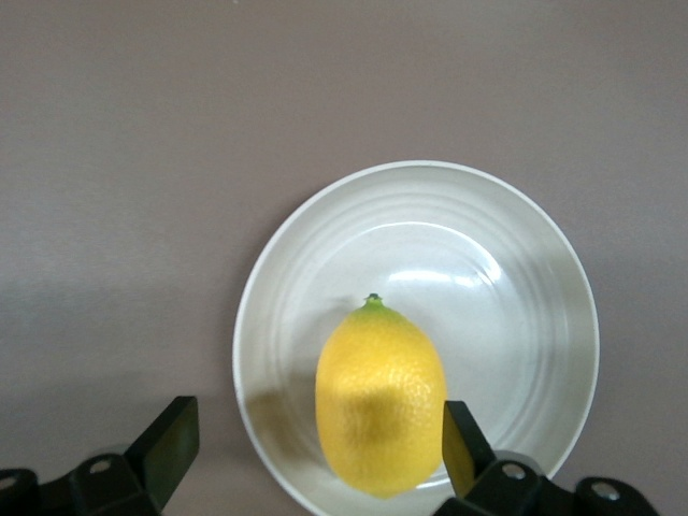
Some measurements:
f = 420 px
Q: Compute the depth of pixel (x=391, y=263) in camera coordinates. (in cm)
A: The estimated depth of pixel (x=391, y=263) from the camera is 23.4 cm.
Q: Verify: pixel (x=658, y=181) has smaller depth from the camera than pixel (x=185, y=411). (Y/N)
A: N
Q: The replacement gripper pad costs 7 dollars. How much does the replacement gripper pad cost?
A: 7 dollars
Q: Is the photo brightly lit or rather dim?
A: Rather dim
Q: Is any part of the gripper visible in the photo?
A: Yes, two black gripper fingers are visible.
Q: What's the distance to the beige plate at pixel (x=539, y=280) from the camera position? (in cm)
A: The beige plate at pixel (x=539, y=280) lies at roughly 24.1 cm from the camera.
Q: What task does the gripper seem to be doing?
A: Picking up or placing a lemon
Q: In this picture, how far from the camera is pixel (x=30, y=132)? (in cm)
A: From the lens, pixel (x=30, y=132) is about 21.1 cm away.
